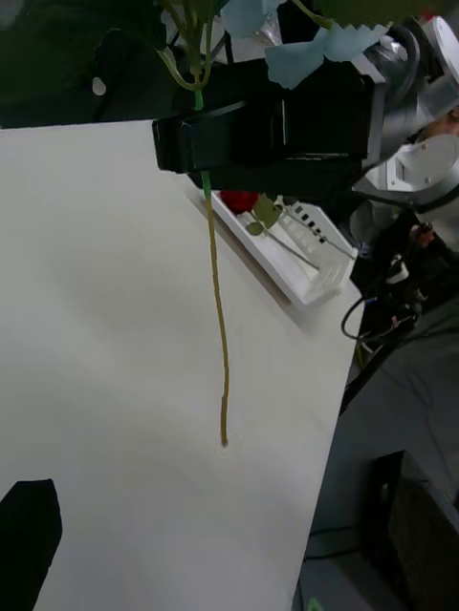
Operator: Would you say point (x=344, y=457) or point (x=373, y=580) is farther from the camera?
Robot: point (x=344, y=457)
Operator: If I'm looking through this camera, how far away is point (x=131, y=125) in centimeters? Round it.
Robot: 77
Operator: Is point (x=113, y=106) out past 90 centimeters from the camera? Return a boolean.
Robot: true
Operator: Does the gap between the lens and point (x=374, y=367) exceed 90 centimeters? Return a boolean.
Robot: true
Operator: Point (x=67, y=194) is how far from the camera in centimeters? Round it.
Robot: 55
Operator: How far from the camera would you say point (x=305, y=237) is in centimeters? Round it.
Robot: 99
Operator: How much distance lies between point (x=113, y=106) and point (x=344, y=457), point to point in centimeters? Round it.
Robot: 234
Operator: how far away is point (x=131, y=125) from point (x=67, y=194)
(in centimeters) Round it.
Robot: 30
